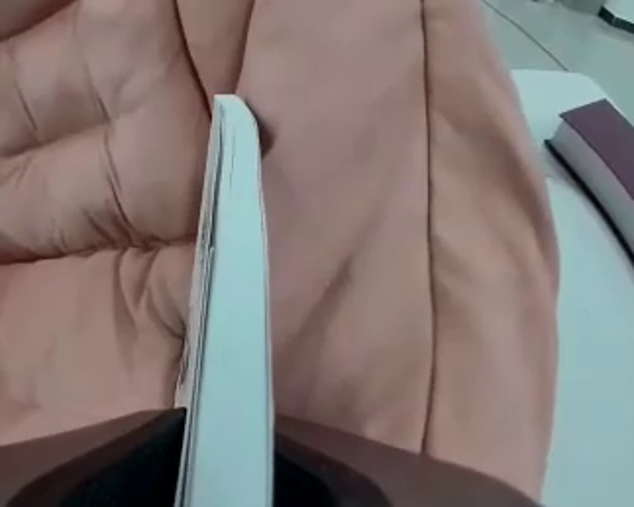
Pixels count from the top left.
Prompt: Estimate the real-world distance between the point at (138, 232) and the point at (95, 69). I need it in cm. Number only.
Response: 17.4

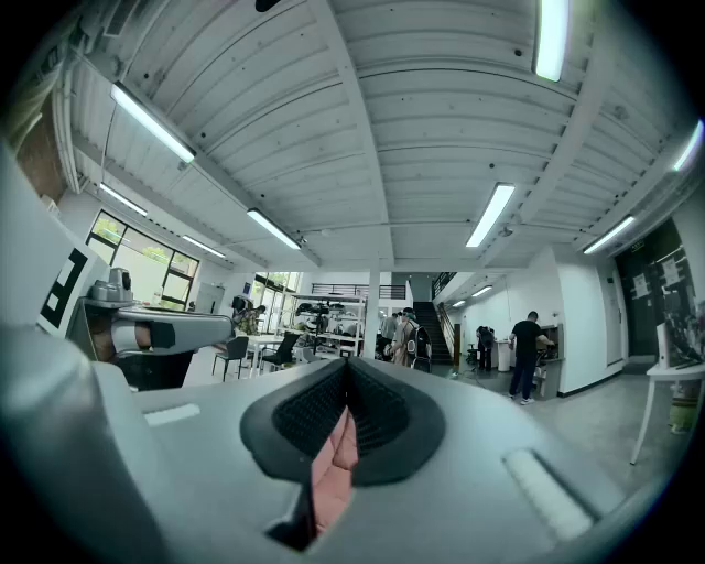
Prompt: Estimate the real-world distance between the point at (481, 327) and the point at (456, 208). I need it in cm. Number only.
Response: 305.0

